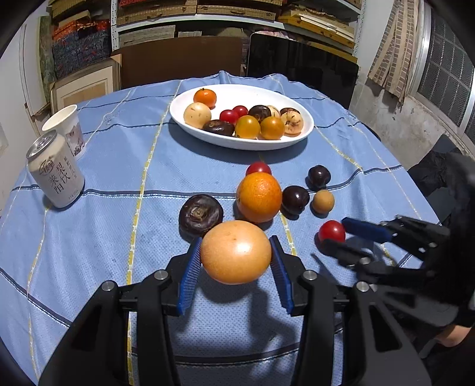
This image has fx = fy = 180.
- Is it wrong to say that the small orange seen at (x=259, y=192) sits right of the red tomato seen at (x=332, y=229) from the camera's point of view?
1: no
2: yes
- 2
- Does the right side of the frame lie nearer to the red tomato seen at (x=332, y=229) than the left side does?
1: yes
2: no
- 1
